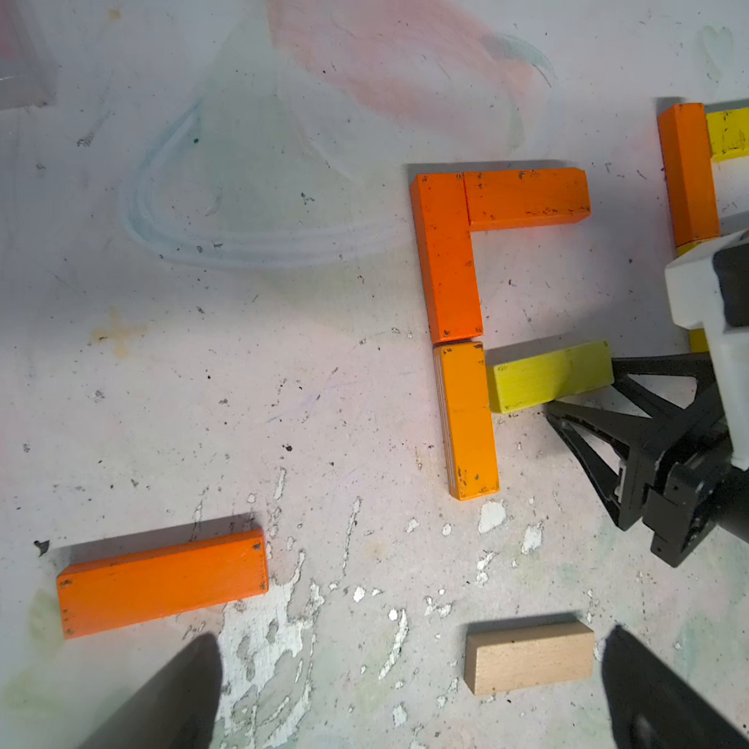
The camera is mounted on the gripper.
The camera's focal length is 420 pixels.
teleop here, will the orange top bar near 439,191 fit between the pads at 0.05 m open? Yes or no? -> yes
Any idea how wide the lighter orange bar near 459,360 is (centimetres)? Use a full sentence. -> The width of the lighter orange bar near 459,360 is 3.0 cm.
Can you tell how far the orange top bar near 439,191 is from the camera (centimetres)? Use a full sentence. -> The orange top bar near 439,191 lies at roughly 24.0 cm from the camera.
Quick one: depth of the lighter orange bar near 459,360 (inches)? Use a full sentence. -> From where the picture was taken, the lighter orange bar near 459,360 is about 9.7 in away.
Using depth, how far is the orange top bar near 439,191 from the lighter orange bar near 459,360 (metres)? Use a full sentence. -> Measured point to point, the orange top bar near 439,191 and the lighter orange bar near 459,360 are 0.091 m apart.
